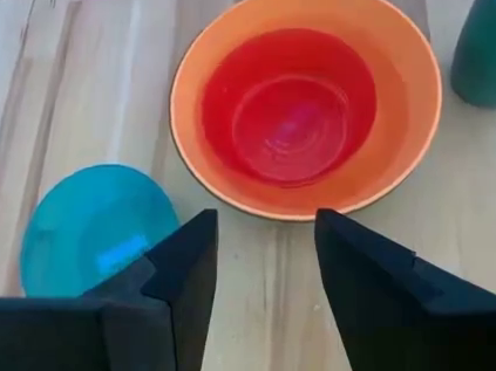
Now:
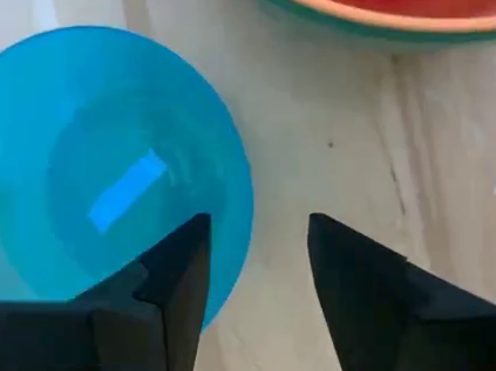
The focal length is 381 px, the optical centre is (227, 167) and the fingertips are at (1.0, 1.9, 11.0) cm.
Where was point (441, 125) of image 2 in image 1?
[296, 260]
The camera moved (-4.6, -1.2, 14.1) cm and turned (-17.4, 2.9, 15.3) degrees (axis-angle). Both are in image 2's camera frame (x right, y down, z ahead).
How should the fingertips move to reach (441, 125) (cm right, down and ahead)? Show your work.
Same point in image 1: (296, 260)
Lens distortion: small
Without the rotation = (296, 260) rotated by (17.4, -2.9, -15.3) degrees = (281, 125)
Parallax in x = 281 − 441 = -160 px
Pixels from centre = 281 − 227 = 54 px
Depth = (focal length × move right − pixels from centre × move ahead) / parallax = (381 × (-4.6) − 54 × 14.1) / (-160) = (-1752.6 − 761.4) / (-160) = -2514 / (-160) = 15.7 cm
Right of the camera = (x − centre x) × depth / focal length = (441 − 227) × 15.7 / 381 = 8.8 cm
Down from the camera = (y − centre y) × depth / focal length = (125 − 167) × 15.7 / 381 = -1.7 cm
Offset = (right, down, depth) − fingertips = (8.8, -1.7, 15.7) − (1.0, 1.9, 11.0) = (7.8, -3.6, 4.7) cm
Between the fingers? no
